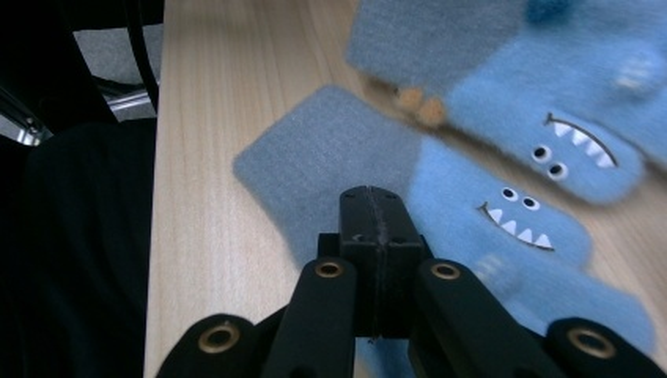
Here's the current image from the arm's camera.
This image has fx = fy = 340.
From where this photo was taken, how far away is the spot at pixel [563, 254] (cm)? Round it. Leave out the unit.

9

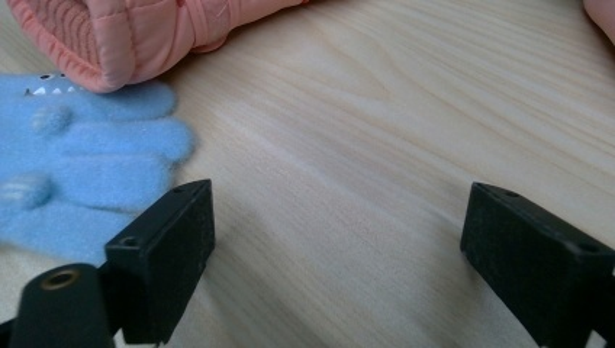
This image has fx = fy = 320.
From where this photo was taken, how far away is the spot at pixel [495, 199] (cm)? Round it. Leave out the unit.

8

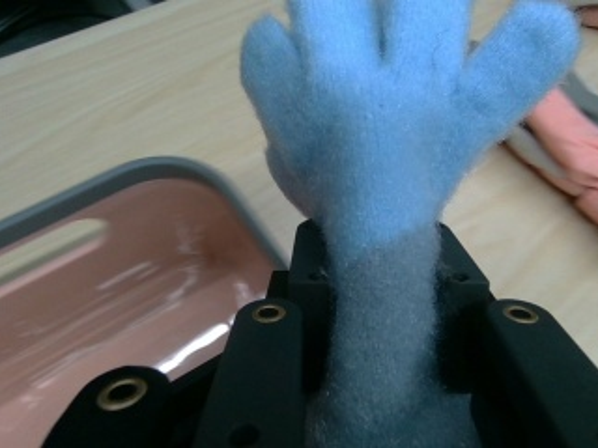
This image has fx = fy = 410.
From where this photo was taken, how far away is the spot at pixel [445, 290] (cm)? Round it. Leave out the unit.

8

